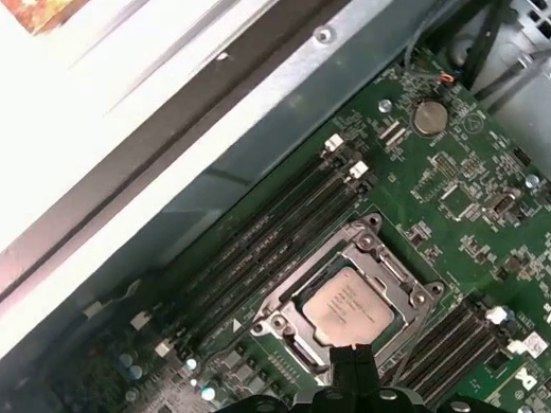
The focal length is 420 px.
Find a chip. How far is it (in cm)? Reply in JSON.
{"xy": [343, 308], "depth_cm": 24.3}
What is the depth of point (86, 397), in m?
0.247
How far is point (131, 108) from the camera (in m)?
0.271
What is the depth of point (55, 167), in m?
0.268
